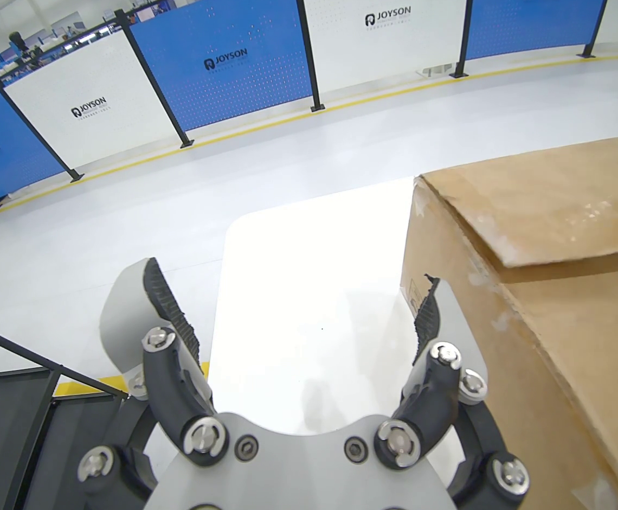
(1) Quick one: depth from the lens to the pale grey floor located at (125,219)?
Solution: Estimated at 1974 mm.
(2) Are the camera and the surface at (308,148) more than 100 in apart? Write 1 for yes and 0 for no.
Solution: 0
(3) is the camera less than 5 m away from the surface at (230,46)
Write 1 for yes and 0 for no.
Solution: 1
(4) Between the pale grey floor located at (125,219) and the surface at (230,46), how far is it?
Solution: About 1732 mm, straight-line.
